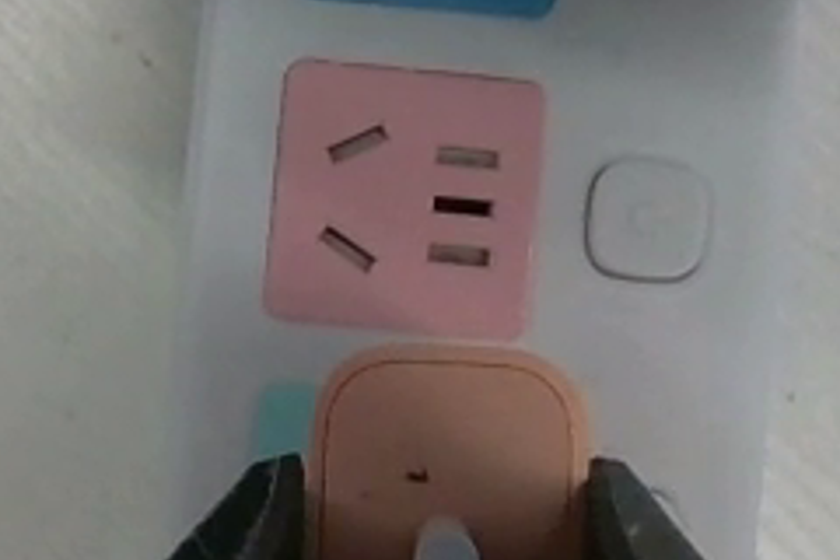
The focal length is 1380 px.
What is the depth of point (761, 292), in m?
0.18
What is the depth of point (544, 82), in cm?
17.8
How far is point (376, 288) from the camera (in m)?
0.17
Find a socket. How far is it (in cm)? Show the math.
Position in the image: (407, 176)
Edge pixels: (276, 189), (537, 214)
Span in the image = √((537 - 276)² + (214 - 189)²) = 262 px
Real span ≈ 3.3 cm
Depth = focal length × real span / span in the image = 1380 × 3.3 / 262 = 17.4 cm
